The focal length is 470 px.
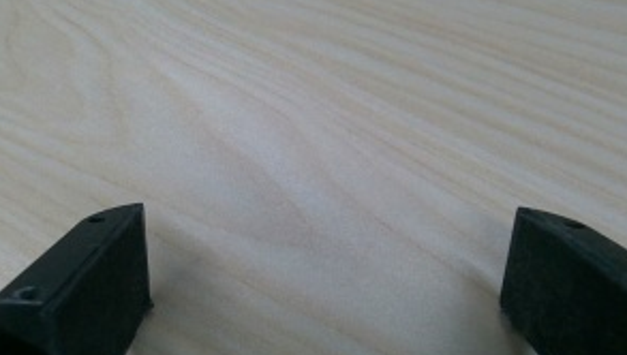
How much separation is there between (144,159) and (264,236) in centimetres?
3.8

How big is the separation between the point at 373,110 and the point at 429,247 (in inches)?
1.65

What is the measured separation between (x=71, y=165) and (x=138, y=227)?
47 mm

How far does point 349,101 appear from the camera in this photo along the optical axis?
0.432 ft

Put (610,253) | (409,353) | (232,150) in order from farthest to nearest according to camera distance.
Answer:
(232,150) > (409,353) > (610,253)

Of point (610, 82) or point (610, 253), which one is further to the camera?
point (610, 82)

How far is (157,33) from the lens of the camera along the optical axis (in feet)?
0.464

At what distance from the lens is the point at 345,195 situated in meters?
0.115

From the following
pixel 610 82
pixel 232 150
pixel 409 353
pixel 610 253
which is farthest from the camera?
pixel 610 82

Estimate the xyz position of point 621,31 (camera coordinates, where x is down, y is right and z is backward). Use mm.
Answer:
(-45, 96, -153)

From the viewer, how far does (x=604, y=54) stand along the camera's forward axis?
147 mm

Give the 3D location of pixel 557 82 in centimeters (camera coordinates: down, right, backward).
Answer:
(-2.7, 7.0, -14.0)

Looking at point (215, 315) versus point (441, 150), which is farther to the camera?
point (441, 150)

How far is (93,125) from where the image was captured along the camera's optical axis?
0.399 feet

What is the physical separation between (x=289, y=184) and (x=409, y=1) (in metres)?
0.080

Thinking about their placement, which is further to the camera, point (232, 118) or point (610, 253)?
point (232, 118)

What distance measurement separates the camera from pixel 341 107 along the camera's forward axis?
0.427ft

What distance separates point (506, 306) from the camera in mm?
101

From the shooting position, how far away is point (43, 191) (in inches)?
4.35

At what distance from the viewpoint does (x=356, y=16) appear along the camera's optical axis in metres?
0.151

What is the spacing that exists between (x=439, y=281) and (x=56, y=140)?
102 mm

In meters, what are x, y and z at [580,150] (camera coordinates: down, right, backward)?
(-0.007, 0.070, -0.127)
